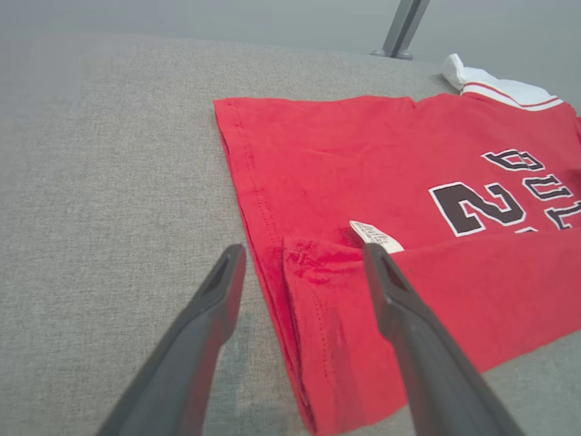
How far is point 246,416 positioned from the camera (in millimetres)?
147

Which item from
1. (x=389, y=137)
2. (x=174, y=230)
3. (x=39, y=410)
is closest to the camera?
(x=39, y=410)

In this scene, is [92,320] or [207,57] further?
[207,57]

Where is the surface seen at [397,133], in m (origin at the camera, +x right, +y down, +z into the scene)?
(0.096, -0.075, 0.260)

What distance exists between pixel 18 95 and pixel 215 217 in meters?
0.214

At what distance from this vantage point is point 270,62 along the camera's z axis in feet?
1.053

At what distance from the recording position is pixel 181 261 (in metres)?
0.182

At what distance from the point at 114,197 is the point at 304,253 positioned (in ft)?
0.428

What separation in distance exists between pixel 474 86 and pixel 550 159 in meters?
0.109

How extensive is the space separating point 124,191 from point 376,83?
0.270 metres

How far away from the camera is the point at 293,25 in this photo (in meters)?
0.592

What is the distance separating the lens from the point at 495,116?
0.971 ft

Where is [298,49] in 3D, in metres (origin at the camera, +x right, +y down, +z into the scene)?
(0.010, -0.198, 0.347)

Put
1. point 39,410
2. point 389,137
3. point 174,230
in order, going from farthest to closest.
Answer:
1. point 389,137
2. point 174,230
3. point 39,410

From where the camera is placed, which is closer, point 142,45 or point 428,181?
point 428,181

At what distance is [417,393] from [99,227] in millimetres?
193

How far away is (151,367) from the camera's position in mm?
65

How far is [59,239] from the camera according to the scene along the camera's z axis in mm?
183

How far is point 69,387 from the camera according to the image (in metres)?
0.146

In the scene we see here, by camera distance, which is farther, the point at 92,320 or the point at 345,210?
the point at 345,210

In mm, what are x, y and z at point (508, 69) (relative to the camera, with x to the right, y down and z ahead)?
(572, -392, 725)

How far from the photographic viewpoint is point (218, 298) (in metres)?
0.082

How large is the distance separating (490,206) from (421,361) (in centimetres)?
21.9
